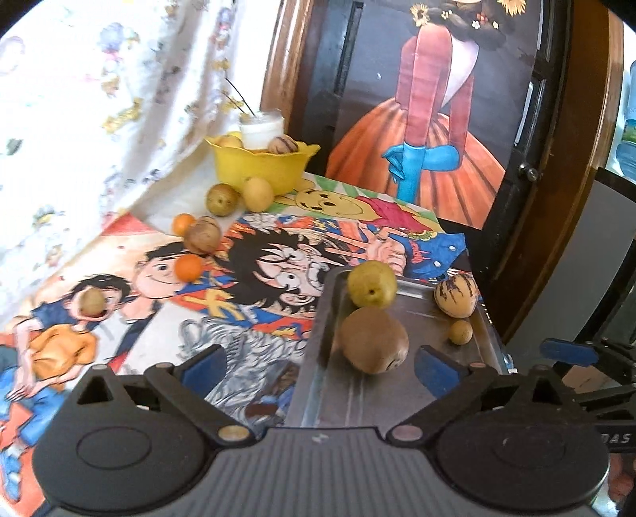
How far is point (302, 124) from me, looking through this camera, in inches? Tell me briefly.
The range from the camera to point (302, 124) is 31.6 inches.
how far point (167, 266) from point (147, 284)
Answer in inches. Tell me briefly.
The real-world distance between point (167, 266) and point (147, 284) is approximately 1.6 inches.
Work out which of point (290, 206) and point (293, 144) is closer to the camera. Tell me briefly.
Between point (293, 144) and point (290, 206), the nearer to the camera turns out to be point (293, 144).
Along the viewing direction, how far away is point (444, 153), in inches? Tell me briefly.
Point (444, 153) appears at a camera distance of 32.0 inches.
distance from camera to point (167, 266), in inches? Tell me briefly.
The range from the camera to point (167, 266) is 12.2 inches.
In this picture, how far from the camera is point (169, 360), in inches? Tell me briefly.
The distance from the camera to point (169, 360) is 8.0 inches.
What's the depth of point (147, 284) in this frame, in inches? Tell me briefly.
From where the picture was taken, point (147, 284) is about 10.9 inches away.
